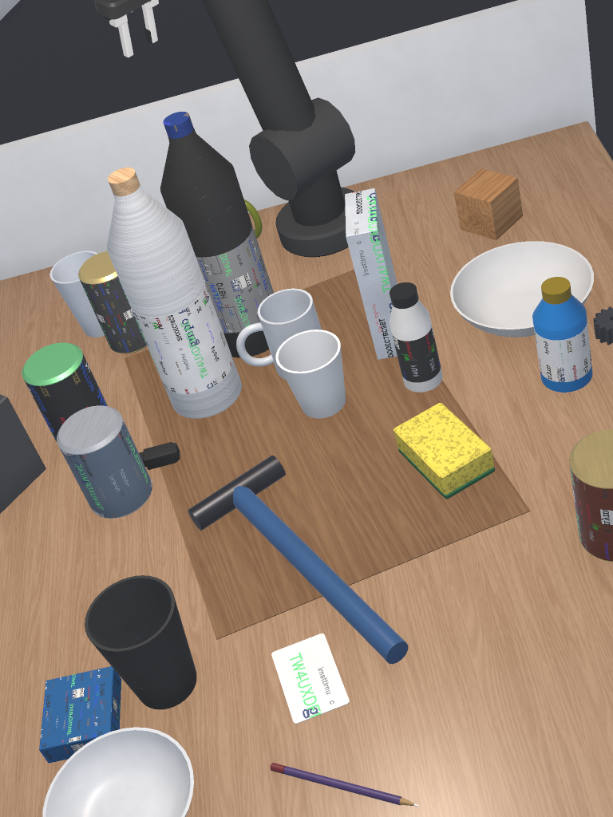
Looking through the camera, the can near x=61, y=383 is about 1.37 m away.
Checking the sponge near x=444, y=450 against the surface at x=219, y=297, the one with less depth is the sponge near x=444, y=450.
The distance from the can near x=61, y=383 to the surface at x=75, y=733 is 0.43 m.
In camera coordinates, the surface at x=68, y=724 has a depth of 1.11 m.
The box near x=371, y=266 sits 1.34 m from the camera.
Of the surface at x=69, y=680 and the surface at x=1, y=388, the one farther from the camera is the surface at x=1, y=388.
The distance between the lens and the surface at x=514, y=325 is 1.41 m.
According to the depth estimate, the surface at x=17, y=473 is 1.39 m from the camera.
